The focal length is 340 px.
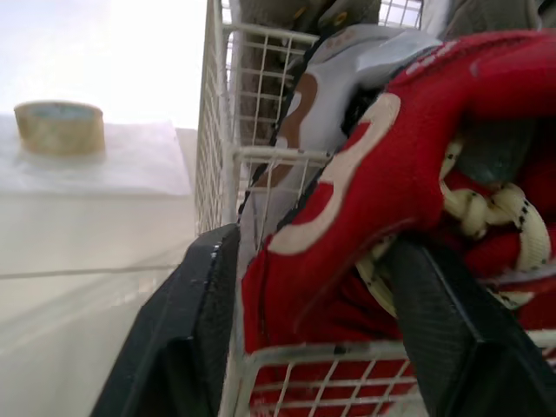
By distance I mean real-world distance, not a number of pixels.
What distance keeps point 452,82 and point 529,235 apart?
40 millimetres

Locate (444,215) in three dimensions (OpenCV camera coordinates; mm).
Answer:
(42, 2, 87)

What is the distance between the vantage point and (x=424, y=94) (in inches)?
3.32

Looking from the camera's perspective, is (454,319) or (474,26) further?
(474,26)

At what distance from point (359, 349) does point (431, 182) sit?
2.32 inches

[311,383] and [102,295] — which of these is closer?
[311,383]

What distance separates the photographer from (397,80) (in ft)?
0.330

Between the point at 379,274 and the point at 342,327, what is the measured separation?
24 millimetres

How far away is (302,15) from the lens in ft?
0.596

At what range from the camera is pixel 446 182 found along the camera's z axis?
0.089m

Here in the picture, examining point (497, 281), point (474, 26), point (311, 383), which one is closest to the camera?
point (497, 281)

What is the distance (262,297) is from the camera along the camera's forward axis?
0.113m

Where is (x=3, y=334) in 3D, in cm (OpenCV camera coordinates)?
(-15.9, 7.4, 19.4)

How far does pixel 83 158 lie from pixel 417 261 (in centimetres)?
44.1

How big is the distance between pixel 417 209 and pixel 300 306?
4.4 centimetres

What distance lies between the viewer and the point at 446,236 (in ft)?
0.287

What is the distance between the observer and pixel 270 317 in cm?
10.8

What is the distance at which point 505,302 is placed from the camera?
0.276ft

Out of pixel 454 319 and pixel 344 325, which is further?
pixel 344 325

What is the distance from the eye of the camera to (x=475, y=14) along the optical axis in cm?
21.4

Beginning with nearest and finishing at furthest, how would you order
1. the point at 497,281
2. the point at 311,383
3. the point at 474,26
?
the point at 497,281, the point at 311,383, the point at 474,26

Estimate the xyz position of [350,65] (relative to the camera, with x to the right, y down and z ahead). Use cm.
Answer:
(3.1, -6.2, 15.0)

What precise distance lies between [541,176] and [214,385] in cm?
8.8
